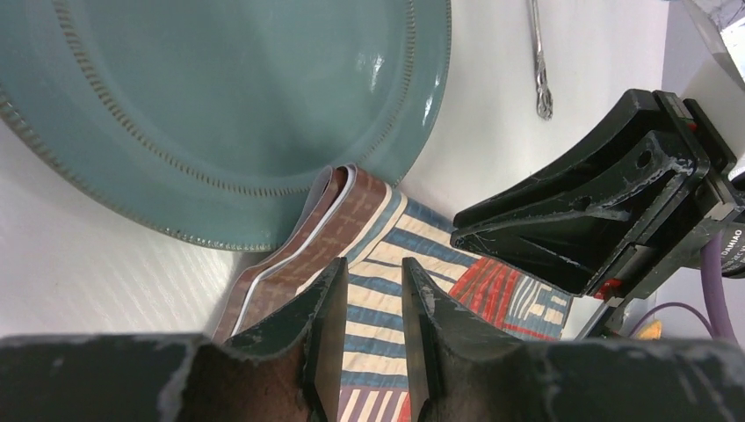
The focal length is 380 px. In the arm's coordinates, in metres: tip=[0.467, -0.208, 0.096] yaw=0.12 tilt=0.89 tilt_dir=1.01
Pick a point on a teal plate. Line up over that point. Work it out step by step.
Teal plate: pixel (187, 103)
Where the gripper would land: (307, 230)
Offset right in the image ≈ -0.045 m
Offset up in the image ≈ 0.061 m
Image right, in the arm's axes = (cos(yaw), sin(yaw)) = (cos(0.12), sin(0.12)) = (0.993, 0.120)
Image up, in the arm's axes = (-sin(yaw), cos(yaw)) = (-0.120, 0.993)
Move = offset right · image right + offset up · image up = -0.045 · (0.993, 0.120) + 0.061 · (-0.120, 0.993) = (-0.052, 0.055) m
Target = tip + move = (0.467, -0.208) + (-0.052, 0.055) = (0.415, -0.153) m
Distance to move = √((-0.052)² + 0.055²) = 0.076 m
Lined up before moving (within 0.02 m)? 0.076 ≥ 0.02, so no
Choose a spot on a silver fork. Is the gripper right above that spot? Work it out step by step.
Silver fork: pixel (541, 83)
Where the gripper would land: (307, 230)
Offset right in the image ≈ 0.260 m
Offset up in the image ≈ 0.086 m
Image right, in the arm's axes = (cos(yaw), sin(yaw)) = (cos(0.12), sin(0.12)) = (0.993, 0.120)
Image up, in the arm's axes = (-sin(yaw), cos(yaw)) = (-0.120, 0.993)
Move = offset right · image right + offset up · image up = 0.260 · (0.993, 0.120) + 0.086 · (-0.120, 0.993) = (0.248, 0.117) m
Target = tip + move = (0.467, -0.208) + (0.248, 0.117) = (0.715, -0.091) m
Distance to move = √(0.248² + 0.117²) = 0.274 m
Lined up (within 0.02 m)? 0.274 ≥ 0.02, so no
